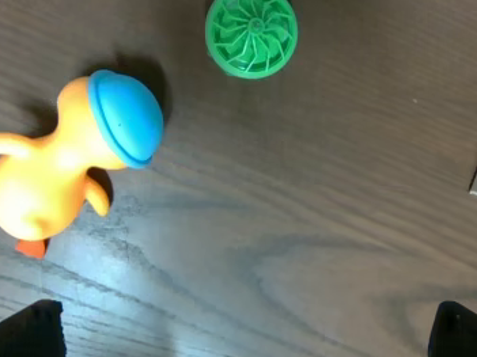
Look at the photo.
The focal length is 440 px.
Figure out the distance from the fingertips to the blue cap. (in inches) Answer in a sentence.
The blue cap is located 5.8 inches from the end effector's fingertips.
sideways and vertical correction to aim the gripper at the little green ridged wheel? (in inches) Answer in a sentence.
The horizontal and vertical correction to target the little green ridged wheel is 0.3 inches right and 1.5 inches up.
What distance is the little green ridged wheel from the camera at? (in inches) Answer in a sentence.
The range from the camera to the little green ridged wheel is 9.4 inches.
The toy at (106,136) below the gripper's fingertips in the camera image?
No.
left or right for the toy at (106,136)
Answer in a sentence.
To grasp the toy at (106,136), the jaws have to slide left.
